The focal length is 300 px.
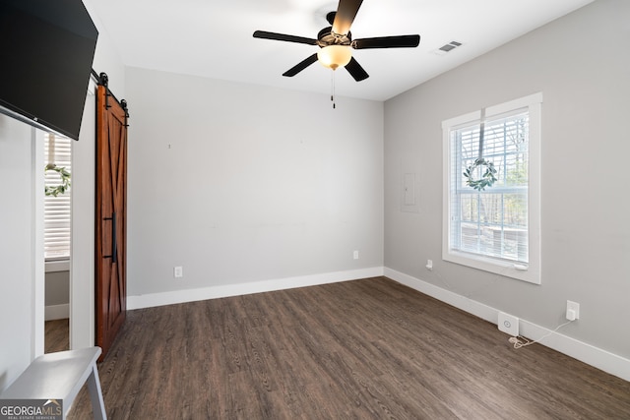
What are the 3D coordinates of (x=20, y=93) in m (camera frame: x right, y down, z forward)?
(-1.02, -0.40, 1.03)

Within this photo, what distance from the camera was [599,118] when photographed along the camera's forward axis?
227 cm

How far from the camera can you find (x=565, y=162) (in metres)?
2.49

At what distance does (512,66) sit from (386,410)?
10.4 ft

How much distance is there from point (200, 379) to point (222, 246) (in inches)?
74.8

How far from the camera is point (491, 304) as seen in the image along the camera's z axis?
3094mm

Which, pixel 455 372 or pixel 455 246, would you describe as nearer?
pixel 455 372

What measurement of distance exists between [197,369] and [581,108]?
12.0ft

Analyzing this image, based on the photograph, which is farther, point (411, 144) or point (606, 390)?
point (411, 144)

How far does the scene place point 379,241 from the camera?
4.81 metres

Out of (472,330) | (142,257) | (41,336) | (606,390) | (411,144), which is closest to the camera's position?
(41,336)

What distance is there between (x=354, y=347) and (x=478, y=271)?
5.50 feet

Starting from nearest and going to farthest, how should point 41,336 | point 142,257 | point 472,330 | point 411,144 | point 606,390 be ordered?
point 41,336 → point 606,390 → point 472,330 → point 142,257 → point 411,144

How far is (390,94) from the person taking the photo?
4.46 metres

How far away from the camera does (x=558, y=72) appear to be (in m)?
2.51

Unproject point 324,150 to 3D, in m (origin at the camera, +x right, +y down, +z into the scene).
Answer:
(0.14, -0.88, 4.41)

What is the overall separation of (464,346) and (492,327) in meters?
0.62

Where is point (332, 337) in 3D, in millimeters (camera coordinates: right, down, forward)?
(160, 1188, 2750)

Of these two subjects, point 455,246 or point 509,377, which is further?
point 455,246

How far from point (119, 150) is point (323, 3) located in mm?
2326

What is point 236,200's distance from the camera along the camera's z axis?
3.90 meters

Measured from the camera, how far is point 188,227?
3.67 metres

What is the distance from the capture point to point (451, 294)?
3.56m
